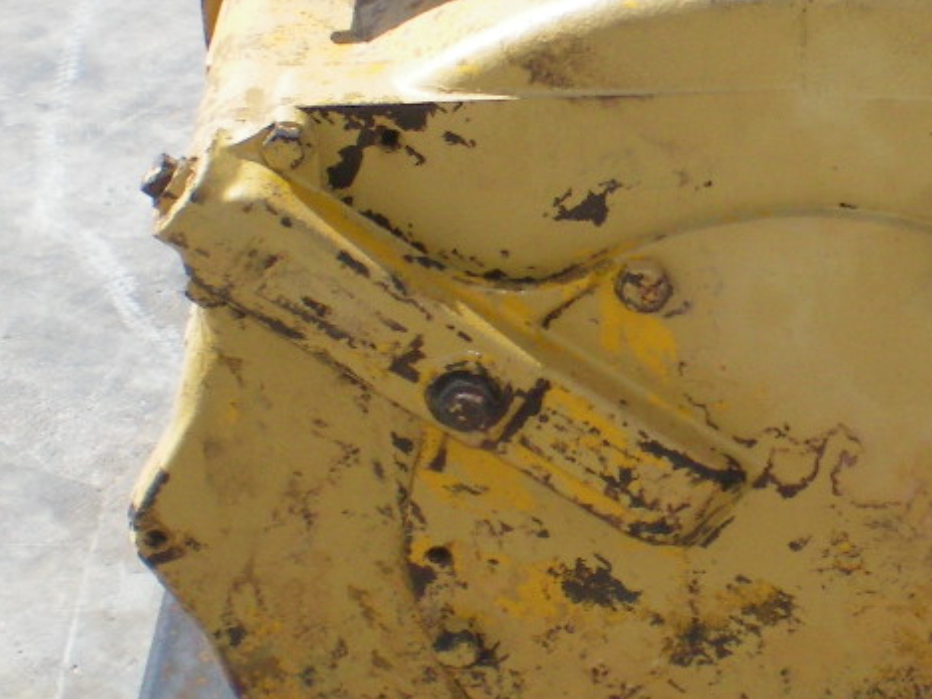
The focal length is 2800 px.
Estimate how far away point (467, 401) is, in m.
1.579
